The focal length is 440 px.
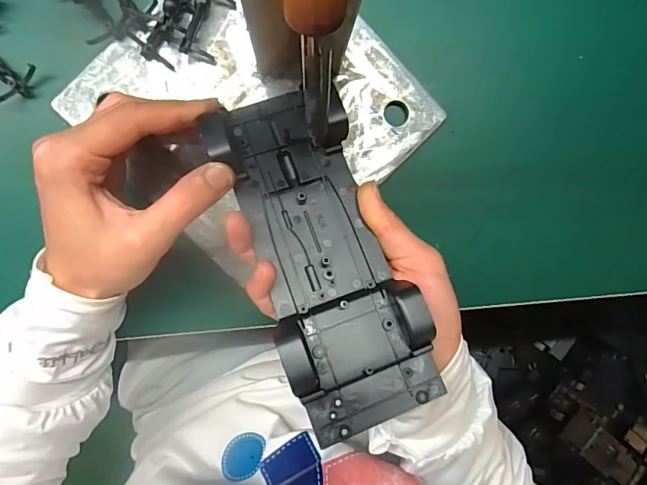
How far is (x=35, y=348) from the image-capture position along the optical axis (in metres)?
0.260

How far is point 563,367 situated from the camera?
2.719 ft

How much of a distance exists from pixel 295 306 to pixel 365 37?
0.658ft

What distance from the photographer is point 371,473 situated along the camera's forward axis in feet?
0.938

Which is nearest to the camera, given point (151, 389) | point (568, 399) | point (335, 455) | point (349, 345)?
point (349, 345)

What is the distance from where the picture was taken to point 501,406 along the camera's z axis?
2.802 ft

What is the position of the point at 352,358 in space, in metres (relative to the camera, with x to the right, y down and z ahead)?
(0.016, 0.060, 0.227)

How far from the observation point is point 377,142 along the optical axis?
0.317 meters

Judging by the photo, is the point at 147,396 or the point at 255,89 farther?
the point at 147,396

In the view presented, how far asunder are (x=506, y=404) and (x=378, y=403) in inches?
29.65

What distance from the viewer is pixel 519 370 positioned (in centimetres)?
85.2

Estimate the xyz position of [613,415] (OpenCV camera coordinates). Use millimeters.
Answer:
(572, 341, 839)

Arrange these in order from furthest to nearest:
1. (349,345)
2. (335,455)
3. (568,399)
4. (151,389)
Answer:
1. (568,399)
2. (151,389)
3. (335,455)
4. (349,345)

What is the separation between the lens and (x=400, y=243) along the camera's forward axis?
246 millimetres

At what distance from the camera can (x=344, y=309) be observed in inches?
9.19

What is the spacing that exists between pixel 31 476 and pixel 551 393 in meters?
0.836

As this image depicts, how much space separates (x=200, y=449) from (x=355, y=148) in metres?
0.278

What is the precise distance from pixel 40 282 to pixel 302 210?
153 mm

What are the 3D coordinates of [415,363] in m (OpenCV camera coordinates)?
(0.049, 0.064, 0.228)

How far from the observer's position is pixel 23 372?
259 millimetres

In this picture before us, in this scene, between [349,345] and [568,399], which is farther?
[568,399]

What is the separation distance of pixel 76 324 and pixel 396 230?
0.192 metres

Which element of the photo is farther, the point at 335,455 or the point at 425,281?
the point at 335,455
